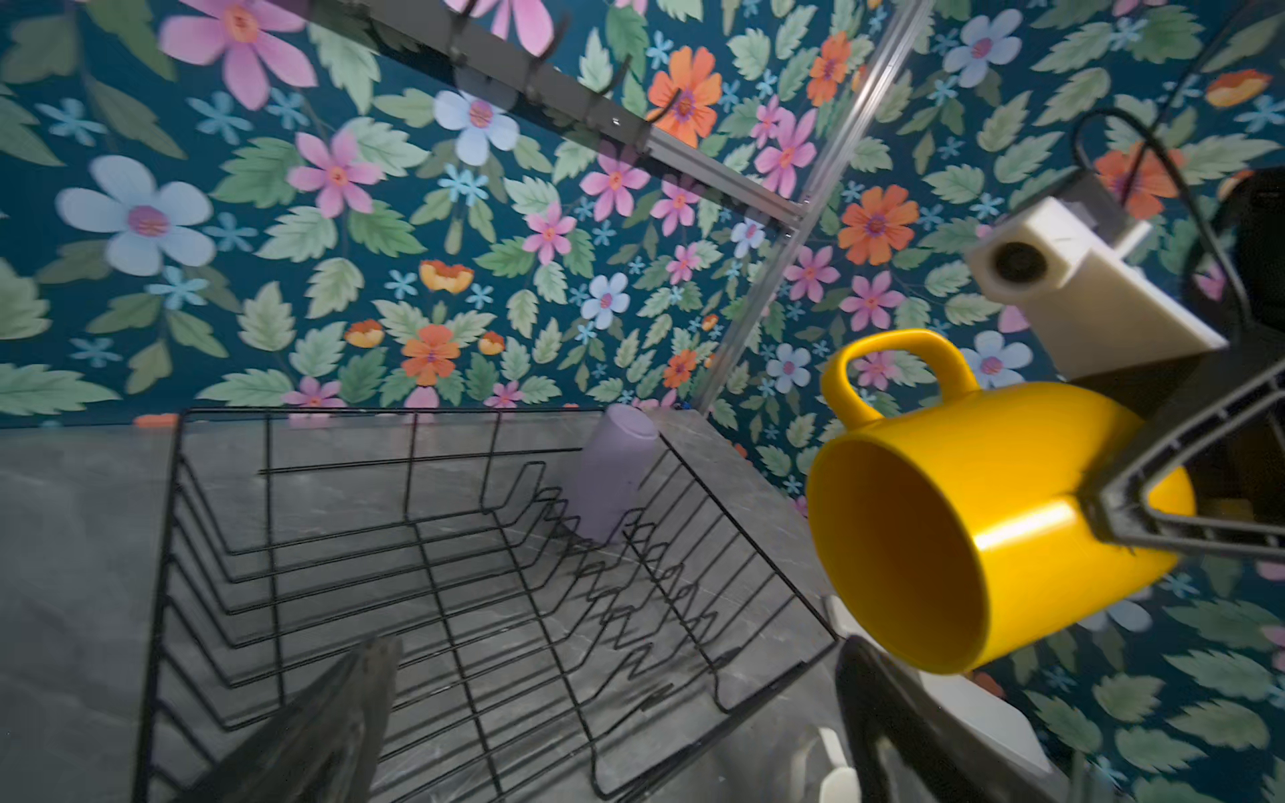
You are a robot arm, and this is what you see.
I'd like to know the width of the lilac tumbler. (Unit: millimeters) That'd be about 72 mm.
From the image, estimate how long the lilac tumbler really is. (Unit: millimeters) I'd guess 146 mm.
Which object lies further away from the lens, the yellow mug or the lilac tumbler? The lilac tumbler is more distant.
